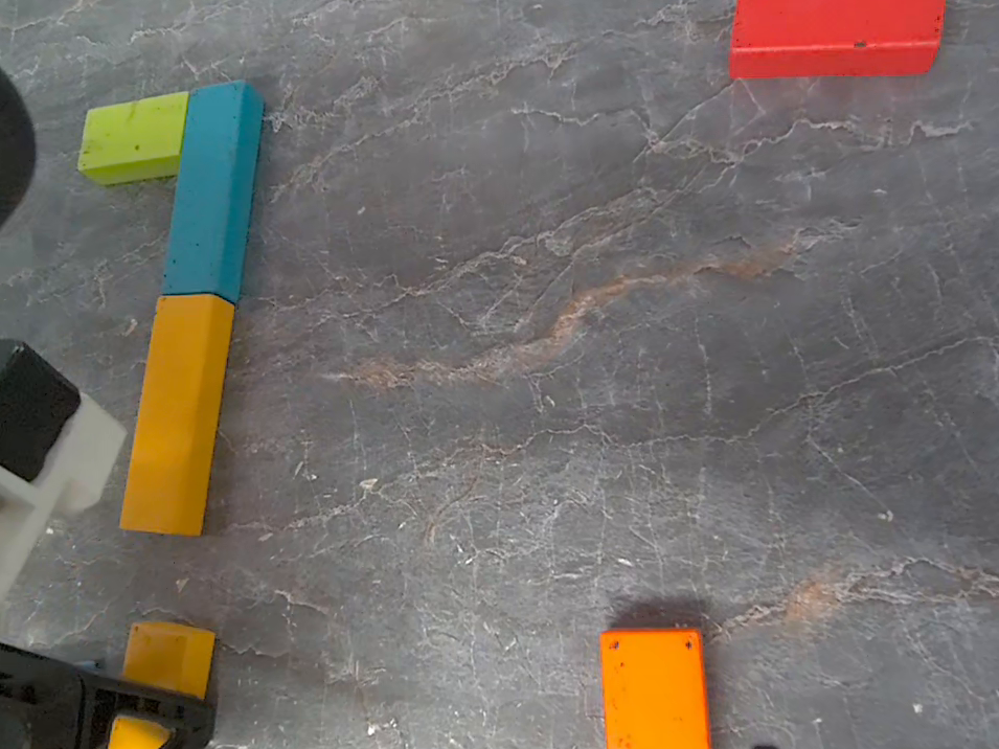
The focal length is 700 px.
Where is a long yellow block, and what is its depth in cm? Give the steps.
Location: (191, 318)
Endpoints: (139, 407), (218, 419)
Span in the image = √((218 − 139)² + (419 − 407)²) = 80 px
Real span ≈ 3.3 cm
Depth = focal length × real span ÷ span in the image = 700 × 3.3 ÷ 80 = 28.9 cm
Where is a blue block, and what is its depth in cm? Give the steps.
Location: (226, 109)
Endpoints: (201, 292), (230, 82)
Span in the image = √((230 − 201)² + (292 − 82)²) = 212 px
Real span ≈ 8.8 cm
Depth = focal length × real span ÷ span in the image = 700 × 8.8 ÷ 212 = 29.1 cm
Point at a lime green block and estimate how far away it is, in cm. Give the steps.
Location: (129, 131)
Endpoints: (129, 103), (140, 180)
Span in the image = √((140 − 129)² + (180 − 103)²) = 78 px
Real span ≈ 3.4 cm
Depth = focal length × real span ÷ span in the image = 700 × 3.4 ÷ 78 = 30.5 cm
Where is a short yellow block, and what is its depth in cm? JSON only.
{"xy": [171, 654], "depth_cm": 26.3}
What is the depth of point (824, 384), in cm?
21.7
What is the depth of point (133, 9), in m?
0.358
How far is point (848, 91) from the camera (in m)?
0.231
